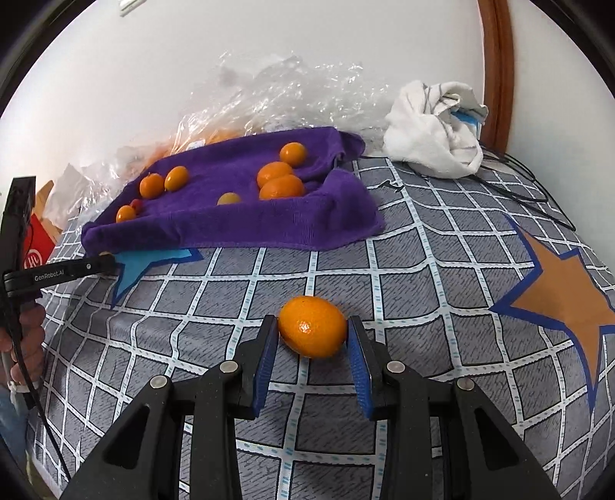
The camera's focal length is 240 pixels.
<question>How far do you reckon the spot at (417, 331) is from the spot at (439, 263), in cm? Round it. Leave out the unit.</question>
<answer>6</answer>
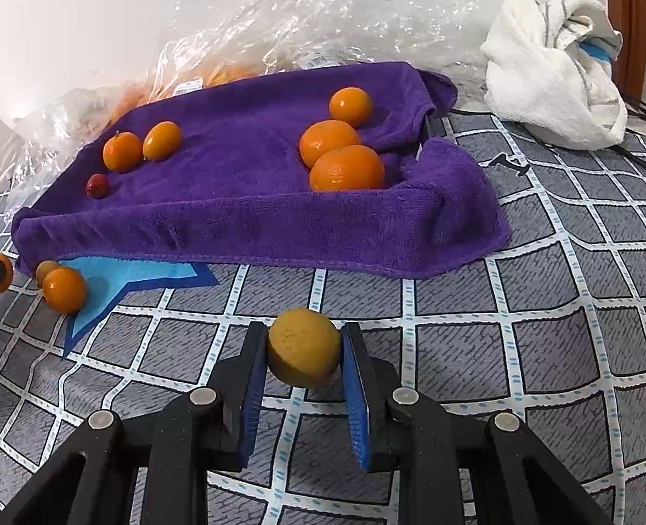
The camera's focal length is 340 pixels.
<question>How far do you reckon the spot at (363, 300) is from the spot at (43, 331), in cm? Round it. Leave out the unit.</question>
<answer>21</answer>
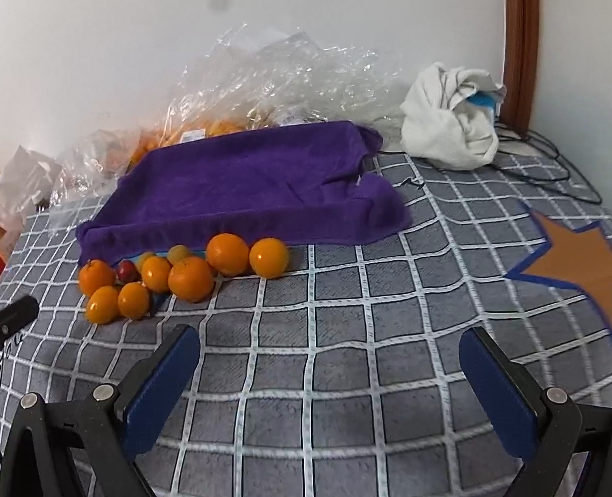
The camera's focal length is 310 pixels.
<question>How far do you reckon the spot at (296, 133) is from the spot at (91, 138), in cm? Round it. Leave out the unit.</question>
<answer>39</answer>
